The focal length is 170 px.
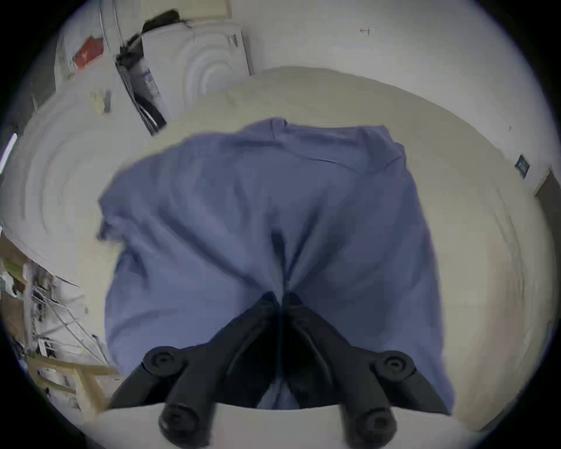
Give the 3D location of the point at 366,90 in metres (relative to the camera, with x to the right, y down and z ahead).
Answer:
(0.266, -0.416, 0.354)

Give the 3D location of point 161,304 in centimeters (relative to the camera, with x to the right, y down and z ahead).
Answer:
(-13.6, 9.1, 14.2)

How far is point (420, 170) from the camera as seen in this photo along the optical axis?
163mm

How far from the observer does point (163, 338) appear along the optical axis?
0.412ft

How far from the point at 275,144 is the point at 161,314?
25.1 cm

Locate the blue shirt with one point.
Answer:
(273, 212)

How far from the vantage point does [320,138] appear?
0.20 m

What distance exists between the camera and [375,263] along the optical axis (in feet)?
0.44

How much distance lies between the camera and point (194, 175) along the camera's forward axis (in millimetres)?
191

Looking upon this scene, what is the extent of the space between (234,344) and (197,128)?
1.184ft

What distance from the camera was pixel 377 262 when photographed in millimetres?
134

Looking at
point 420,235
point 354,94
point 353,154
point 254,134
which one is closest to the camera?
point 420,235

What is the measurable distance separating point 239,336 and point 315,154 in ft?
0.63

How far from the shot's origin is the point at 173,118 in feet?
1.38

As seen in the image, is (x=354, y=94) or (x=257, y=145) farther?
(x=354, y=94)

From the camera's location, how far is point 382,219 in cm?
14.5

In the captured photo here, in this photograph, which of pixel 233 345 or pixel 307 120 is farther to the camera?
pixel 307 120

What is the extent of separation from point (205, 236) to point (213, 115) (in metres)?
0.30
